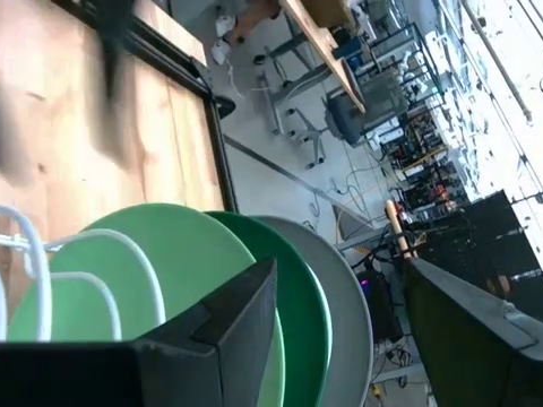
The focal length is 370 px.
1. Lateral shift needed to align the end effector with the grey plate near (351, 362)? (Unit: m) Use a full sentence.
The lateral shift required before the jaws line up with the grey plate near (351, 362) is 0.031 m to the right.
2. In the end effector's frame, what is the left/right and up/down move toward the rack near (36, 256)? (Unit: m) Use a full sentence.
To center the rack near (36, 256) on the tool axis, the gripper moves 0.147 m to the left and 0.032 m down.
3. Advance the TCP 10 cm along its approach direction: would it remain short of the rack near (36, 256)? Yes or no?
no
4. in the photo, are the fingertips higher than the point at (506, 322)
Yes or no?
Yes.
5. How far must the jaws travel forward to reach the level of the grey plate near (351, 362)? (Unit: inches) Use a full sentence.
The grey plate near (351, 362) lies ahead of the gripper tips, along the gripper axis, by 6.7 in.
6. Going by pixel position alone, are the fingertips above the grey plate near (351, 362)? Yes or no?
Yes.
